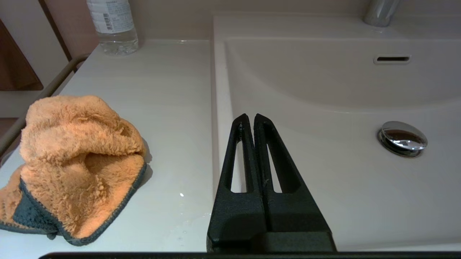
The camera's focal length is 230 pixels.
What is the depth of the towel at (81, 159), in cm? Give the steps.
Real size: about 12.5 cm
Endpoints: (55, 234), (103, 100)
Size in the image = sqrt((103 - 55)^2 + (234 - 100)^2) = 142 px
Depth = focal length * real size / size in the image = 230 * 12.5 / 142 = 20.2 cm
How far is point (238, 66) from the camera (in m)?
0.377
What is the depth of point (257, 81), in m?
0.402
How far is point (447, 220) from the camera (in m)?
0.274
